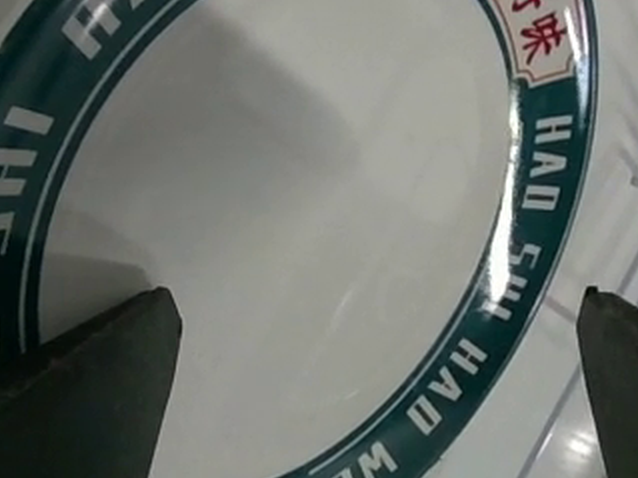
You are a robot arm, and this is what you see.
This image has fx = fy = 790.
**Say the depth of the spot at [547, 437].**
32.4 centimeters

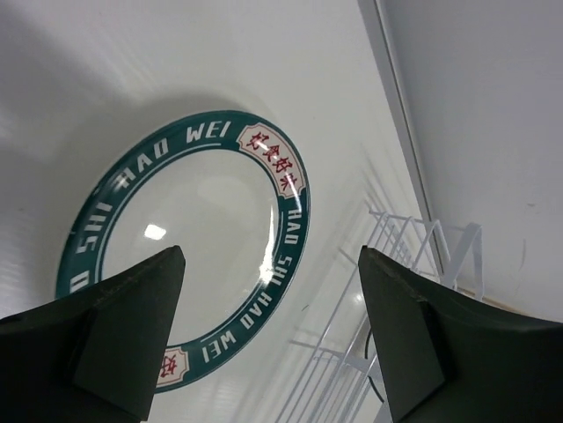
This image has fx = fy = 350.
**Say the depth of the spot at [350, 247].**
39.4 centimeters

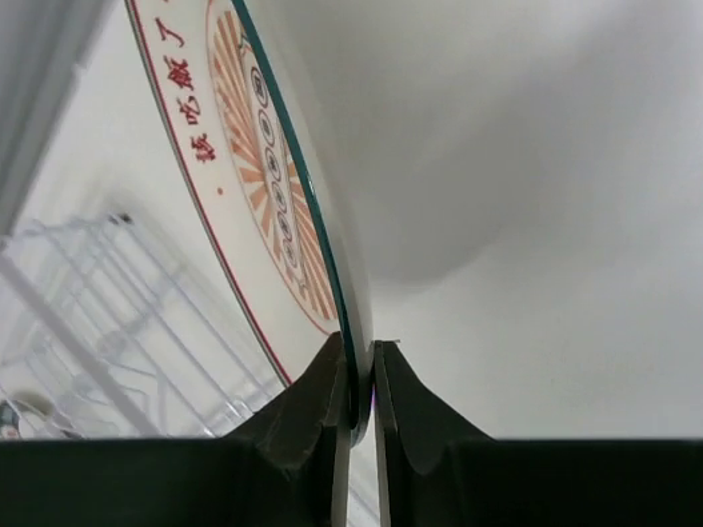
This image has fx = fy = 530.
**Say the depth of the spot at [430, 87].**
26.3 centimeters

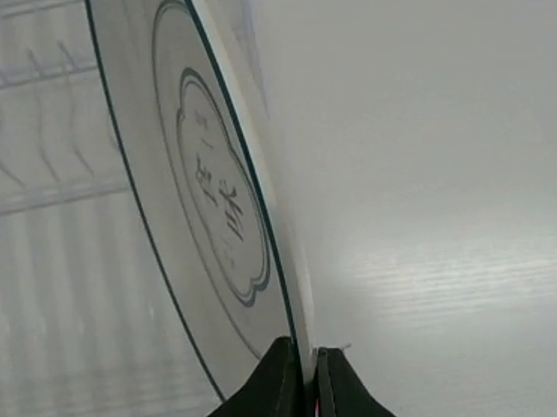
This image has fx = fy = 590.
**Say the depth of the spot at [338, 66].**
51.2 centimeters

